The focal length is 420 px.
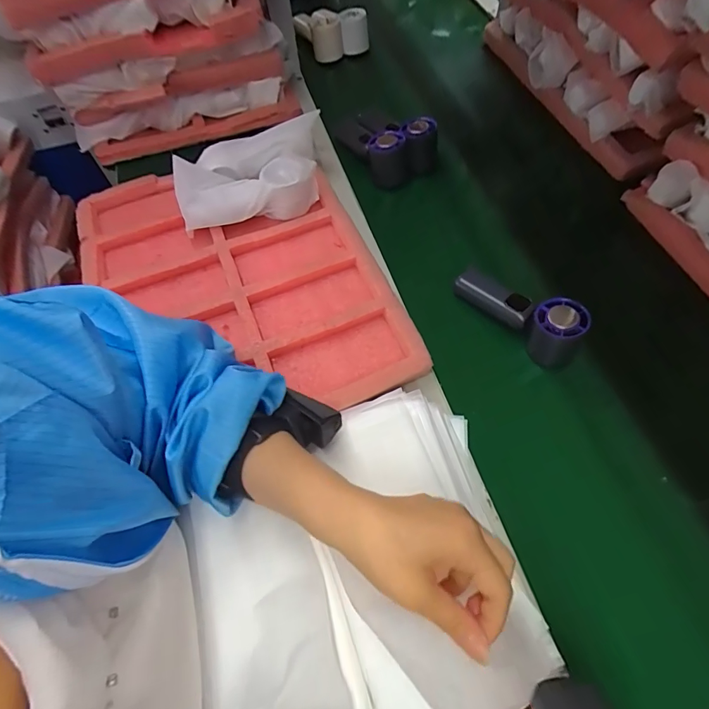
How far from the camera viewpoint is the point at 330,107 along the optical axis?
2.931 ft

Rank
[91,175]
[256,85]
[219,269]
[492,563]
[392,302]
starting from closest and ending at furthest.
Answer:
1. [492,563]
2. [392,302]
3. [219,269]
4. [256,85]
5. [91,175]

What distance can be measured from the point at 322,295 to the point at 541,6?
0.646 meters

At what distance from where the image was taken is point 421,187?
0.658 meters

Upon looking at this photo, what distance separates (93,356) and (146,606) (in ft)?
0.545

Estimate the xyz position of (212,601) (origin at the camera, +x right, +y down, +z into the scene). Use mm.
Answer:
(-120, 209, 354)

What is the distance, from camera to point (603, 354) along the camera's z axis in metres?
0.646

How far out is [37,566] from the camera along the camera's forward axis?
0.625 feet

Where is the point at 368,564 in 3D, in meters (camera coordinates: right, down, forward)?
(0.009, 0.133, 0.265)

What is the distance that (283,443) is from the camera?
0.329 metres

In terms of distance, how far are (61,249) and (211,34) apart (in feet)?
1.512

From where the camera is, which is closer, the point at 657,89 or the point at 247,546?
the point at 247,546

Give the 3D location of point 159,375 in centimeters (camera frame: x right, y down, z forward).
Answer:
(-15.0, 1.6, 32.2)

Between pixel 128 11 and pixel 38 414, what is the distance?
57.5cm

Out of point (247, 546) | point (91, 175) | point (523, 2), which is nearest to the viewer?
point (247, 546)

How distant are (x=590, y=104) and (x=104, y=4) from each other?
0.690 meters

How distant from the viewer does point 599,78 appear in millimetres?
617

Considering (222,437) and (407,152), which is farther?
(407,152)

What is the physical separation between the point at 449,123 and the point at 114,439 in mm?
673

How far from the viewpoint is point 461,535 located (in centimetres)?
26.3

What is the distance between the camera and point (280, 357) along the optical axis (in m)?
0.458

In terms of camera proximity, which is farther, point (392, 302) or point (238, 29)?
point (238, 29)

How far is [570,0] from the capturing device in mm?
650
